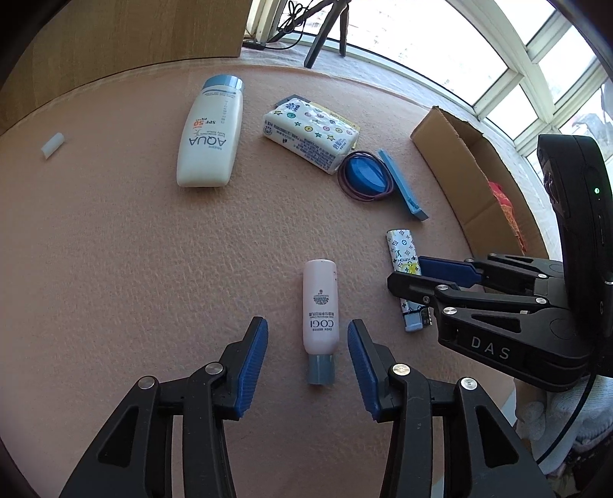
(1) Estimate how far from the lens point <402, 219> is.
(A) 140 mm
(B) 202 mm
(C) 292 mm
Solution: B
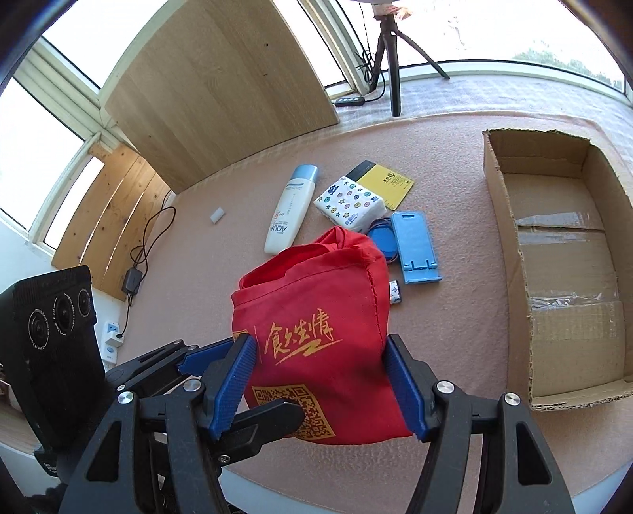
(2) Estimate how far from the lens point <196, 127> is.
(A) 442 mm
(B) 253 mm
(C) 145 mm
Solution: A
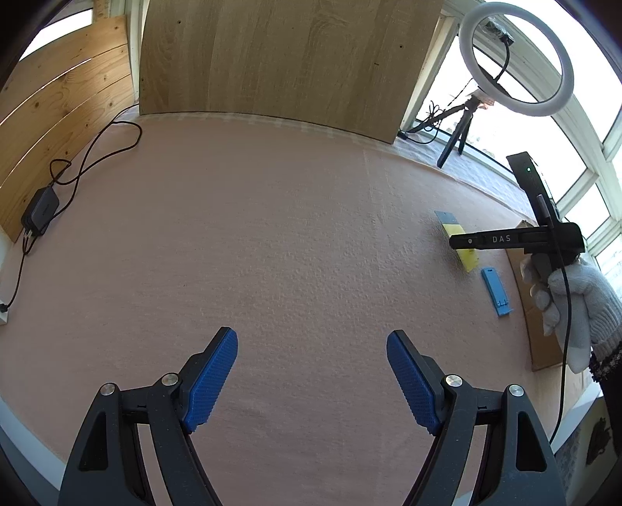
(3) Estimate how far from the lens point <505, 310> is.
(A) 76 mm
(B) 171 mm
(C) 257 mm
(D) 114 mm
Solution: C
